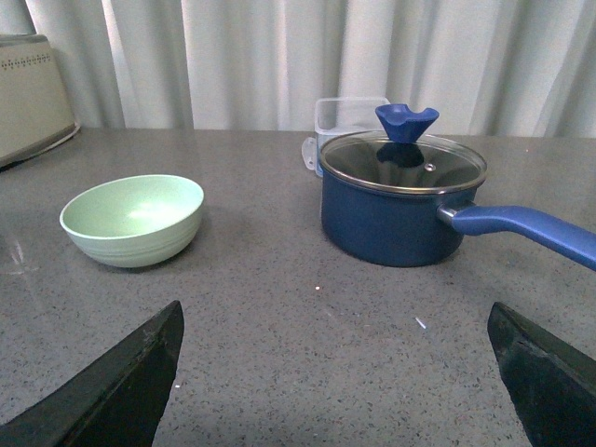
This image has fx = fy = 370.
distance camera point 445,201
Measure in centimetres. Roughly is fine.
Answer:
33 cm
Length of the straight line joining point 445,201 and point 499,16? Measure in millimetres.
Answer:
519 mm
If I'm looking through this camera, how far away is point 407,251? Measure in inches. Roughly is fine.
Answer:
14 in
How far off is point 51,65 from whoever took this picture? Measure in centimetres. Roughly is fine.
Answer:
69 cm
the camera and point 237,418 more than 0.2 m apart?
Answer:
Yes
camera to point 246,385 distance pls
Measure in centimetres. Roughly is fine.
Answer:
26 cm
